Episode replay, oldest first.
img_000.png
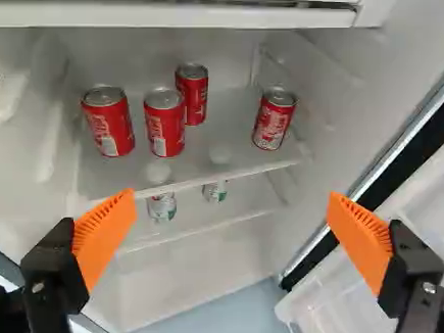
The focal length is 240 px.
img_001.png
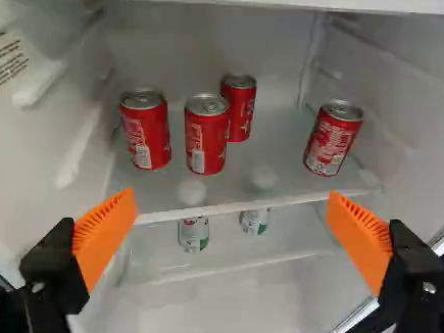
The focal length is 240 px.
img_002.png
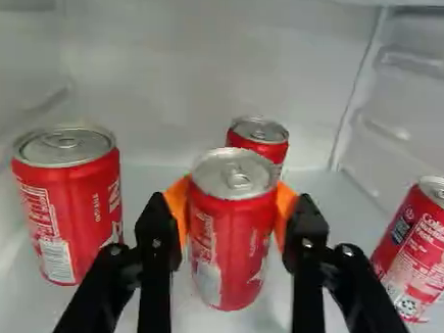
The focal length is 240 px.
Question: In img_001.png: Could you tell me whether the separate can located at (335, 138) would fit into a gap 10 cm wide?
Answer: Yes.

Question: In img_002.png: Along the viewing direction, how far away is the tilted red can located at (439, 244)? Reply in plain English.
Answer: 15.6 cm.

